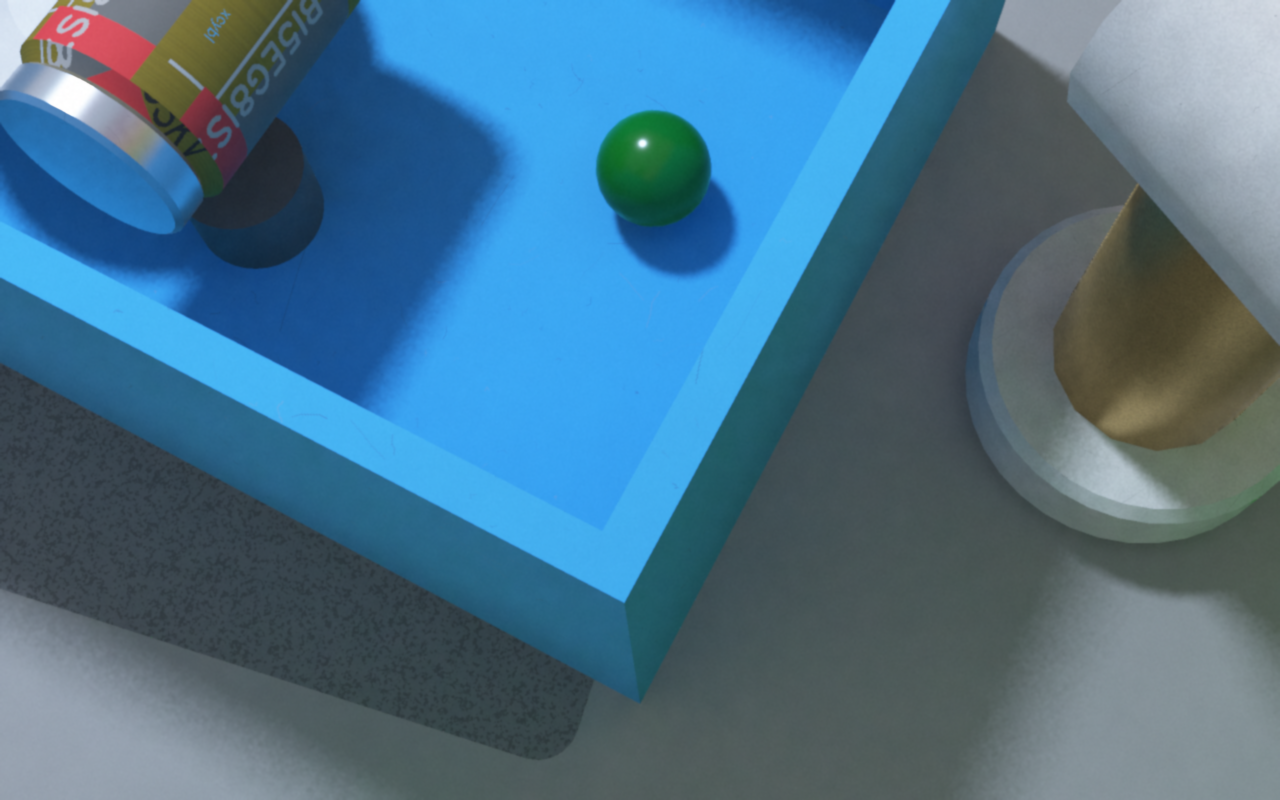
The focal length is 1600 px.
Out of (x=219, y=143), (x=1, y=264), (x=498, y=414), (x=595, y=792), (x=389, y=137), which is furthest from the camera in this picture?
(x=389, y=137)

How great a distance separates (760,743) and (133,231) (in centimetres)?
30.4

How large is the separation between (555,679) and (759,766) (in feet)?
0.249

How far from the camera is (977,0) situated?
0.513m

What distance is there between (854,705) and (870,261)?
16.2cm

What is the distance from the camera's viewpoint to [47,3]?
1.946 ft

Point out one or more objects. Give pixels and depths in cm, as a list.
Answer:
- jar (159, 95): 48.3 cm

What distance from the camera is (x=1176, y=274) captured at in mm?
435

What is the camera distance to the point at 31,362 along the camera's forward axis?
21.66 inches

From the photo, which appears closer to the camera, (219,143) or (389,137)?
(219,143)

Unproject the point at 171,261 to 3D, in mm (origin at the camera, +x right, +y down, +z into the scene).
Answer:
(-178, -53, 606)

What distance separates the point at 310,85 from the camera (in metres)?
0.629

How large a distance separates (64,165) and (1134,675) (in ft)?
1.299

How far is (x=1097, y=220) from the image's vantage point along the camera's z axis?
56.8cm

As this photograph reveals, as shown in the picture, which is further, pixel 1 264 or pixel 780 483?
pixel 780 483

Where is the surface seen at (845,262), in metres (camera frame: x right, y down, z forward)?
(0.065, -0.044, 0.507)

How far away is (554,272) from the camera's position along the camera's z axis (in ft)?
1.971

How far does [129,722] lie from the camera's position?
553mm
